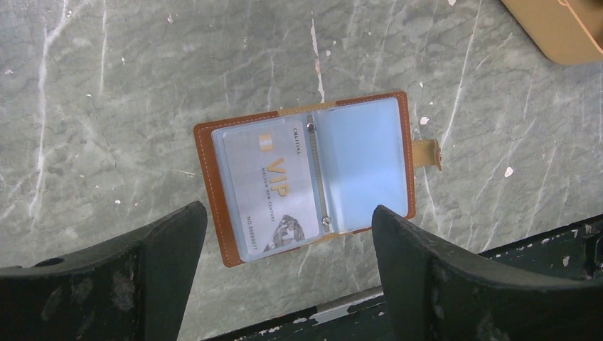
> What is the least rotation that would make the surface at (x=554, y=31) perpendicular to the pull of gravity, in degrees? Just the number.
84
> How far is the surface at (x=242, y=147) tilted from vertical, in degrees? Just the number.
86
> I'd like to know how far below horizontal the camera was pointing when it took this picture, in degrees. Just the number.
72
